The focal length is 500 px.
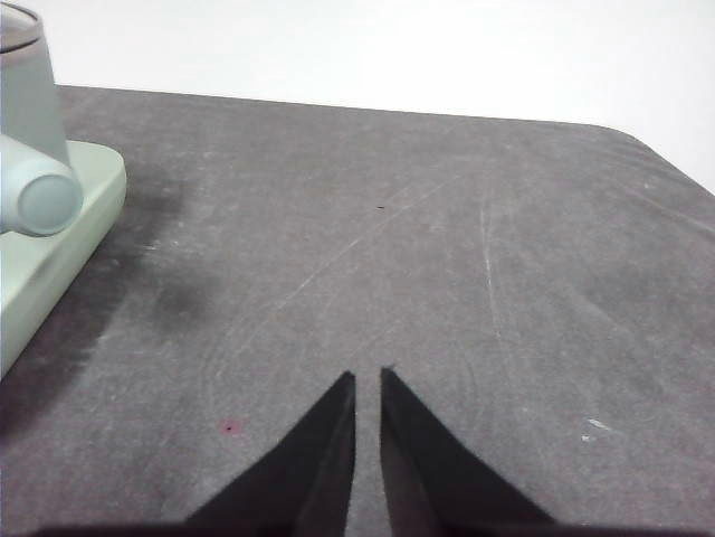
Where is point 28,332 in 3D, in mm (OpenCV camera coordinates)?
(-164, 32, 245)

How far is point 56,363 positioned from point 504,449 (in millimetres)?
234

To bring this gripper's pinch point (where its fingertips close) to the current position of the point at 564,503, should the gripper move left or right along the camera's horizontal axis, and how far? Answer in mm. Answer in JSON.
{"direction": "right", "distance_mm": 88}

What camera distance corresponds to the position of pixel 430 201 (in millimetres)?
468

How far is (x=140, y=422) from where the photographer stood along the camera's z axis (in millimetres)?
241

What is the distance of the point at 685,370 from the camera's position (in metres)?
0.31

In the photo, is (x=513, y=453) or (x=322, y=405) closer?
(x=322, y=405)

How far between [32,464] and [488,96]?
2.094 ft

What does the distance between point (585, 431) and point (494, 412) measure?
4.7cm

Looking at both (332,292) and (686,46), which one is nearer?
(332,292)

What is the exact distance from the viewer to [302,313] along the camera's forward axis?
1.046ft

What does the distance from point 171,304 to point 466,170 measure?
13.47 inches

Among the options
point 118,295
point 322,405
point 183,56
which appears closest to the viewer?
point 322,405

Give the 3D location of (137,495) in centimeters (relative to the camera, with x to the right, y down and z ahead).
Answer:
(-9.6, 9.5, 21.2)

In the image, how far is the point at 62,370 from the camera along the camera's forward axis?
0.26 metres

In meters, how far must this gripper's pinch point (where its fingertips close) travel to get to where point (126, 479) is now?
0.15

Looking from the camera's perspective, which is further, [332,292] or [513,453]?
[332,292]

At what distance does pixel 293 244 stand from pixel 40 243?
6.57 inches

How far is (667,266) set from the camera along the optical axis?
0.41m

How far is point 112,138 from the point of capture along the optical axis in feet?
1.69

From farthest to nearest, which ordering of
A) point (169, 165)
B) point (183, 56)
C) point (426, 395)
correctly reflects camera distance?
1. point (183, 56)
2. point (169, 165)
3. point (426, 395)

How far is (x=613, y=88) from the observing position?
68.1 cm

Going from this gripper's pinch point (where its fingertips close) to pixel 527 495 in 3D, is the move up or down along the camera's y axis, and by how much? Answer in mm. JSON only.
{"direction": "down", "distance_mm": 74}

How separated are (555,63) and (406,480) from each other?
0.69m

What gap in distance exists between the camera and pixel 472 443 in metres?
0.25

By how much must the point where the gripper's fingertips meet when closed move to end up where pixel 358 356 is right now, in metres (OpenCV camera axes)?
(-0.006, 0.022, 0.169)

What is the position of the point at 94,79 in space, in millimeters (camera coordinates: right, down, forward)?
(-345, -237, 642)
